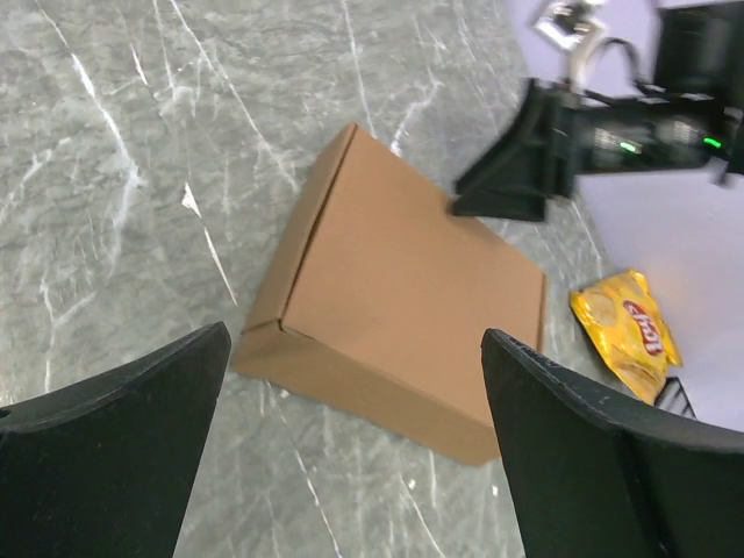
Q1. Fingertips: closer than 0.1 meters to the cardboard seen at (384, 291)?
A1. No.

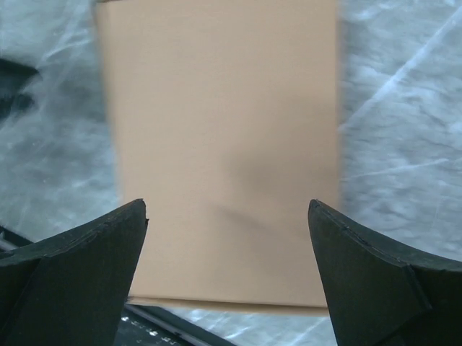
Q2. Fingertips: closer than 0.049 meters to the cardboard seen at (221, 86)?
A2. No.

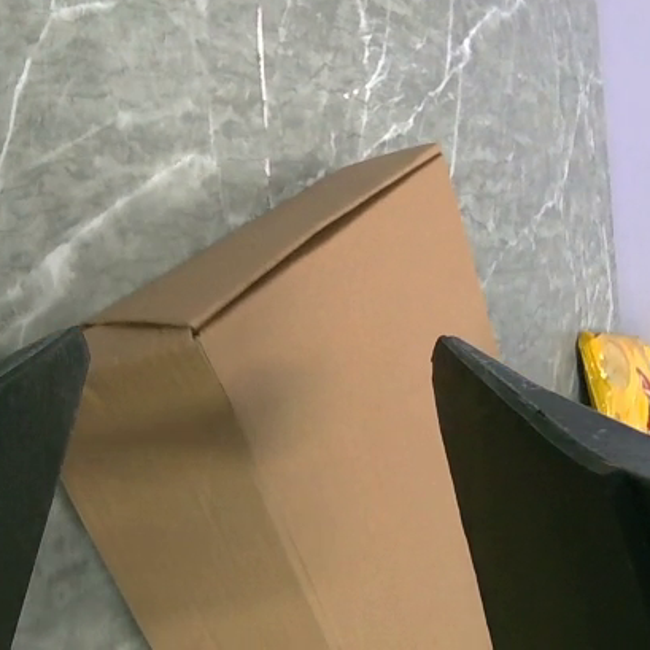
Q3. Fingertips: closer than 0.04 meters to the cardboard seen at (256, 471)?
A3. No.

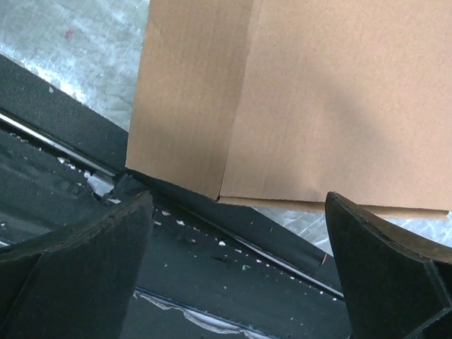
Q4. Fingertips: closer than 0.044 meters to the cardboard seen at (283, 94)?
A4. No.

